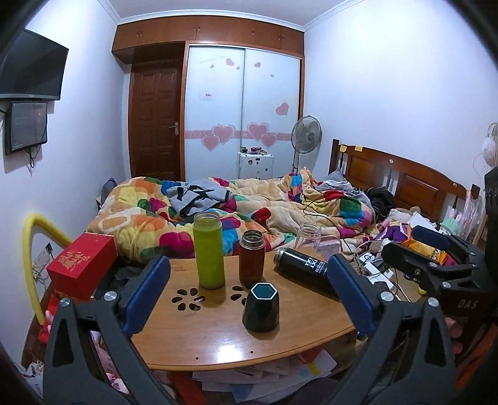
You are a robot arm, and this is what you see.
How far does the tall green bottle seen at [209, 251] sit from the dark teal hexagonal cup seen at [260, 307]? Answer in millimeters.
Around 160 millimeters.
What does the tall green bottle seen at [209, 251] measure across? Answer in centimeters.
Around 6.0 centimeters.
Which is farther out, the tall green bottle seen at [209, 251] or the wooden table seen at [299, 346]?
The tall green bottle.
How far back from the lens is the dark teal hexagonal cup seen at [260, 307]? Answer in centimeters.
Around 29.5 centimeters.
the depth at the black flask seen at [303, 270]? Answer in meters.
Around 0.436 meters.
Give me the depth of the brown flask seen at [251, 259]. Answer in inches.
Around 16.5 inches.
